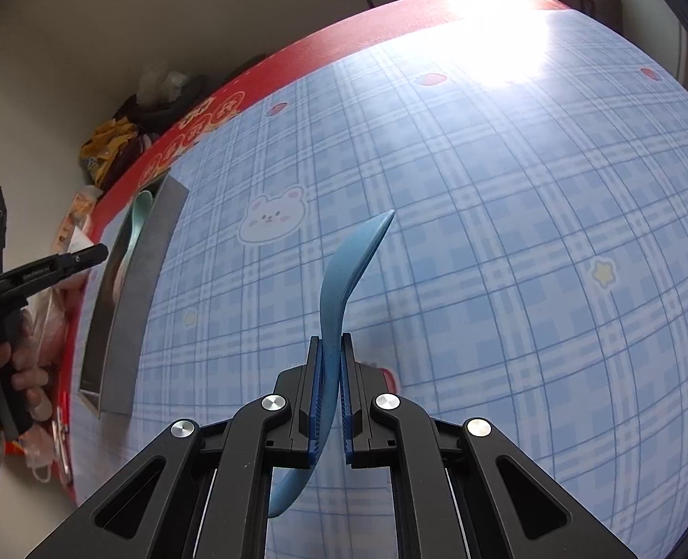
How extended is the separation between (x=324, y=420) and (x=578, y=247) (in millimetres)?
150

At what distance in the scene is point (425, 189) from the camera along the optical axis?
0.17m

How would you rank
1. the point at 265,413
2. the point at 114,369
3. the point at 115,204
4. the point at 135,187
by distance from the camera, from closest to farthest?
the point at 265,413
the point at 114,369
the point at 135,187
the point at 115,204

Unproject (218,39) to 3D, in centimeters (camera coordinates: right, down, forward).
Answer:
(-49.8, -98.5, 80.0)

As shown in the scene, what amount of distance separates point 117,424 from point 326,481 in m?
0.27

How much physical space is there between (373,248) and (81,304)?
2.011ft

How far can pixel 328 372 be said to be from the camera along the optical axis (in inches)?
4.30

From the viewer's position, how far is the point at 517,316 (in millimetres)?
119

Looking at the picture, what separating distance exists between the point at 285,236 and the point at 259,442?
0.16m

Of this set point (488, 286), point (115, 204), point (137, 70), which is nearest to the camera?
point (488, 286)

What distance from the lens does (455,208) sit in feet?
0.51

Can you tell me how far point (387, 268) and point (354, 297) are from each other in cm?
2.4

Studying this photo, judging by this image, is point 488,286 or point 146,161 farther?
point 146,161

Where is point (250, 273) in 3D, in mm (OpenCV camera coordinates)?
(-68, -5, 205)

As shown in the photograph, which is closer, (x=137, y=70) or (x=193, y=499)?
(x=193, y=499)

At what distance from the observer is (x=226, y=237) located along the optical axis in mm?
235

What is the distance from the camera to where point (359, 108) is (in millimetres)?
228

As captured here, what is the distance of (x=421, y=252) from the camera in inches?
6.07

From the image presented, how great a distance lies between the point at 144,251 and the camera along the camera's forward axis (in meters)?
0.25

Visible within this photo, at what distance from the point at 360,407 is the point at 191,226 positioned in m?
0.27

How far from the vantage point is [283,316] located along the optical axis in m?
0.18

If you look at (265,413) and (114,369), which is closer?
(265,413)

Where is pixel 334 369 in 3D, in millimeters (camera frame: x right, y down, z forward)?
(-4, 35, 109)
